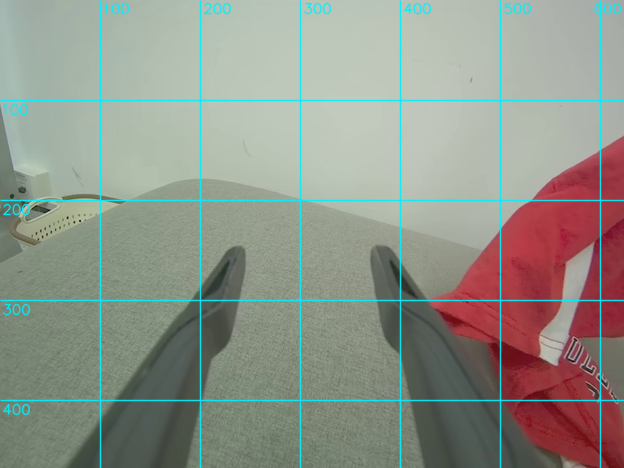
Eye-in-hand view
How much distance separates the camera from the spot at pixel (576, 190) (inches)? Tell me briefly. Around 8.7 inches.
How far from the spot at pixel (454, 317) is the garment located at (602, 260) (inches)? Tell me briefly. Somewhere around 4.4 inches.
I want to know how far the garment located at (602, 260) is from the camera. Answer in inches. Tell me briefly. Close to 9.0 inches.
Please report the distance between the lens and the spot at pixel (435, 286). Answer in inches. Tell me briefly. 13.3 inches or so.
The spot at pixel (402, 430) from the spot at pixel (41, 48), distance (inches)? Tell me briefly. Somewhere around 37.4 inches.
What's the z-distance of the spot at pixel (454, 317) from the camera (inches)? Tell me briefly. Roughly 9.3 inches.
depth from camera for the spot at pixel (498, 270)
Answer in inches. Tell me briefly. Roughly 9.0 inches from the viewpoint.
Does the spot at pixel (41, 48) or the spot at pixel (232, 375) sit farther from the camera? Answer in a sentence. My answer is the spot at pixel (41, 48).
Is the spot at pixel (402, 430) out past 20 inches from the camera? no
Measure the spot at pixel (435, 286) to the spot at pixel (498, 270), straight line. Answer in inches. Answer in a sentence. They're about 4.4 inches apart.
